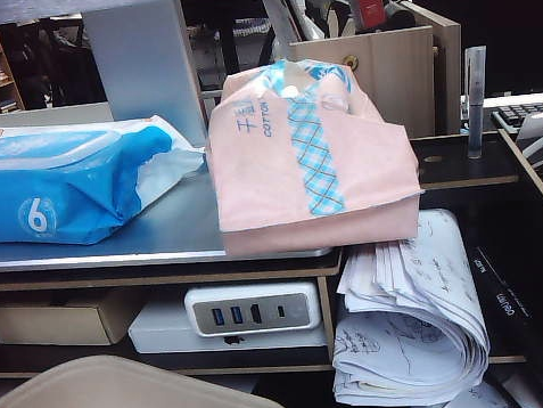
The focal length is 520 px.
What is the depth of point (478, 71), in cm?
37.4
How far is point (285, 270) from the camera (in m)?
0.28
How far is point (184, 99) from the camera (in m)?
0.41
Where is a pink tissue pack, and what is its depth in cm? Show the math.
Pixel: (313, 149)
Endpoints: (207, 162), (408, 143)
Size in pixels = √((408 − 207)² + (162 − 143)²) = 202 px
Physical size ≈ 10.6 cm
Depth = focal length × physical size / size in pixels = 520 × 10.6 / 202 = 27.3 cm
